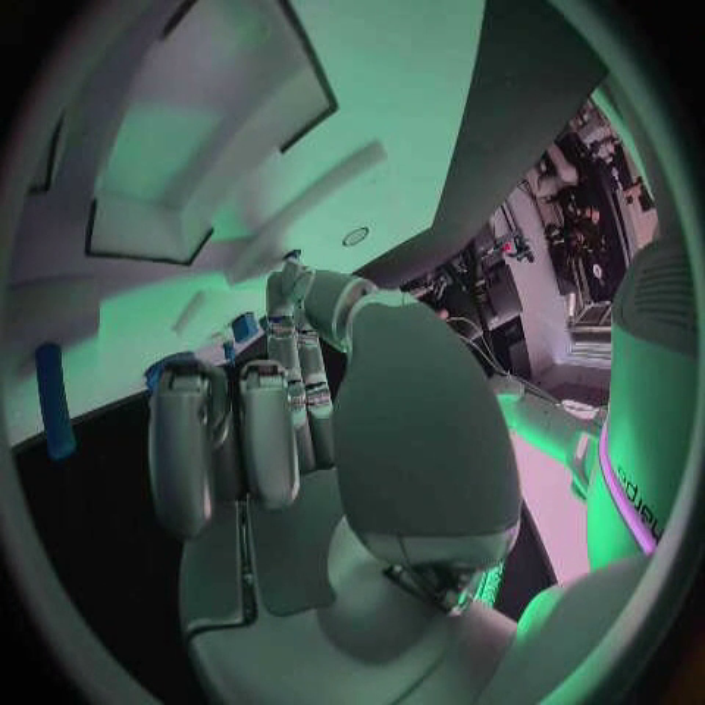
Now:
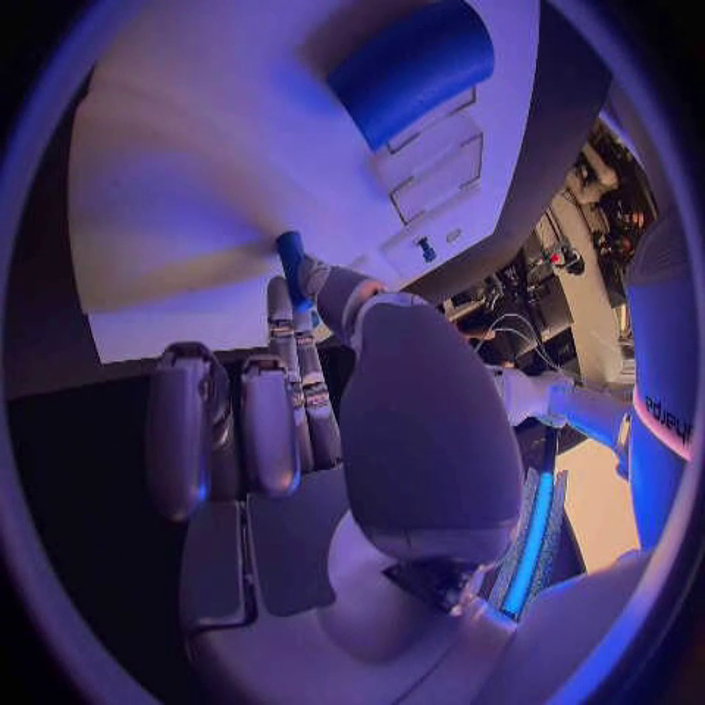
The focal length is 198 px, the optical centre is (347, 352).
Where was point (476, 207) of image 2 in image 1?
[392, 192]
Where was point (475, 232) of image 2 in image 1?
[401, 227]
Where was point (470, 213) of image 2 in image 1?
[382, 201]
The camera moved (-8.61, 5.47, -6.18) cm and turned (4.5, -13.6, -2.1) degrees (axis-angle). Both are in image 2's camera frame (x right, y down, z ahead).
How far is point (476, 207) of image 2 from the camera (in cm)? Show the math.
Match in image 1: (392, 192)
Lens distortion: too large to triangulate
Depth by eye ≈ 17.5 cm
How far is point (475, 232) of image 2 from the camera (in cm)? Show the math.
Match in image 1: (401, 227)
Lens distortion: too large to triangulate
Depth by eye ≈ 23.4 cm
